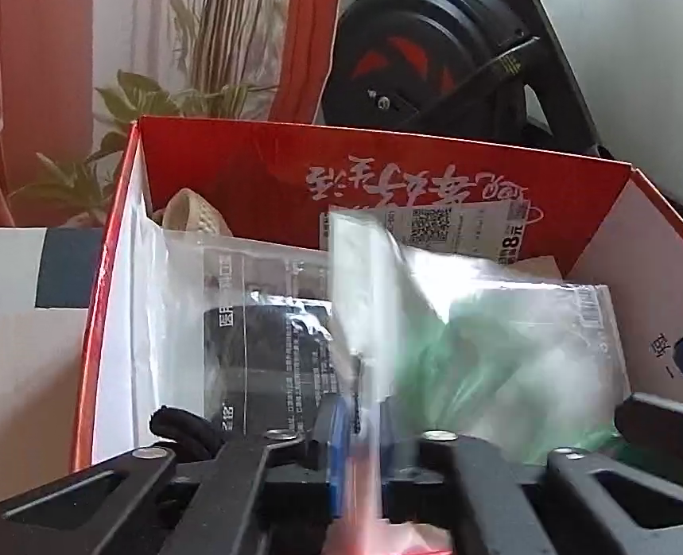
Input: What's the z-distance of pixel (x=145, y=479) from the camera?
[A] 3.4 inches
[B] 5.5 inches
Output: [A]
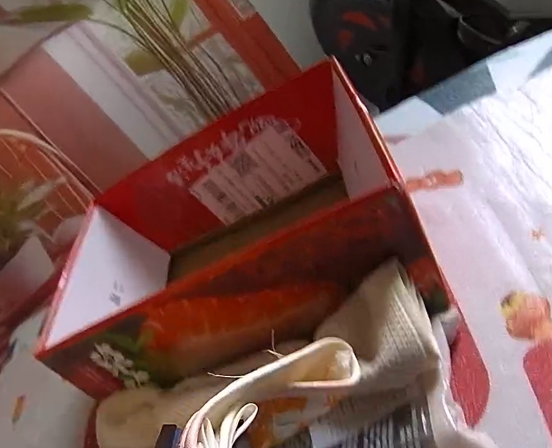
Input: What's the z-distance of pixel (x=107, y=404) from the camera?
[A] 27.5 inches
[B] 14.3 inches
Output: [B]
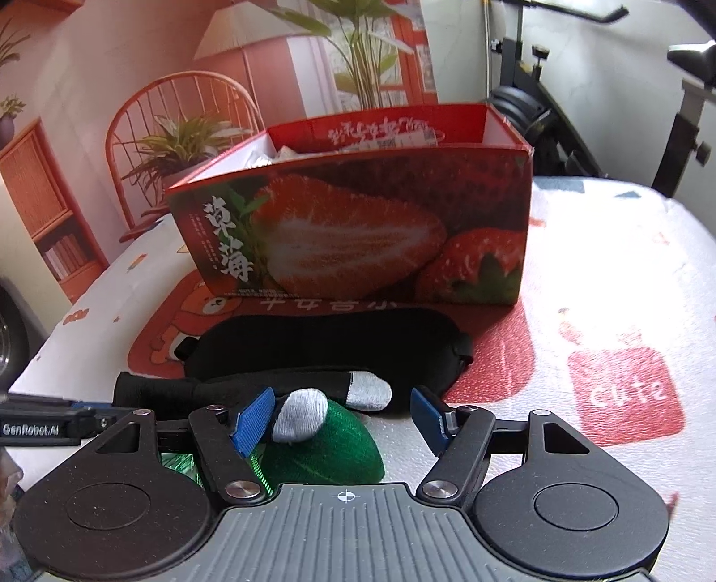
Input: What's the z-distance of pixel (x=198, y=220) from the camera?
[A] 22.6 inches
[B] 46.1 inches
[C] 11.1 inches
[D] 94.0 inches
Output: [C]
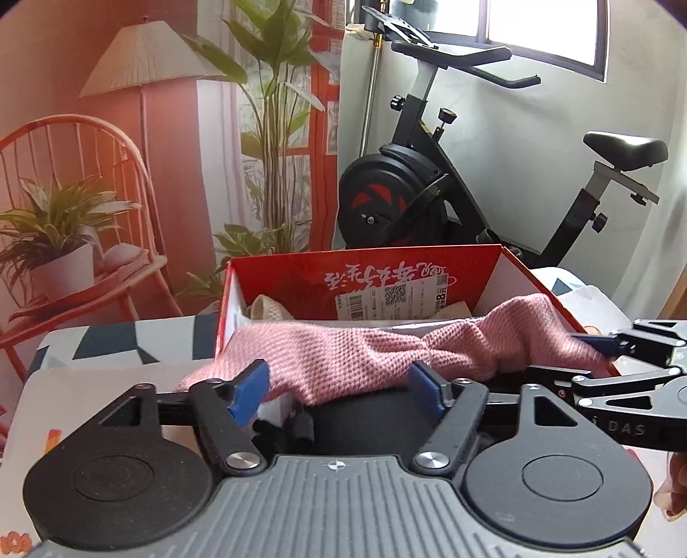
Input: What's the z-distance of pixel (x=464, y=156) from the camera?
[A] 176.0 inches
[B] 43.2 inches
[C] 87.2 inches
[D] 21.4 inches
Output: [B]
